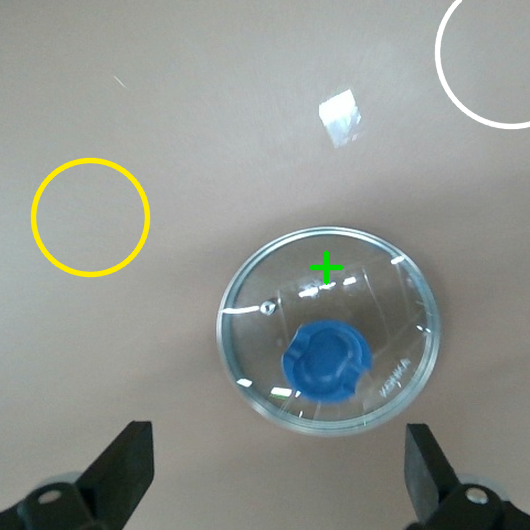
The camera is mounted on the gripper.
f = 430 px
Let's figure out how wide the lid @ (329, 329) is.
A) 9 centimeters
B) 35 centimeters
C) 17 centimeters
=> C
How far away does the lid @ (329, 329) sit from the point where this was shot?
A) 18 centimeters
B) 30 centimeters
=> B
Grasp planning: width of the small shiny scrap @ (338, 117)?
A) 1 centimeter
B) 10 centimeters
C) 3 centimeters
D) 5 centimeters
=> C
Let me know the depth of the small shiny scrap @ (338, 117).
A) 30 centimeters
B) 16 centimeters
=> A
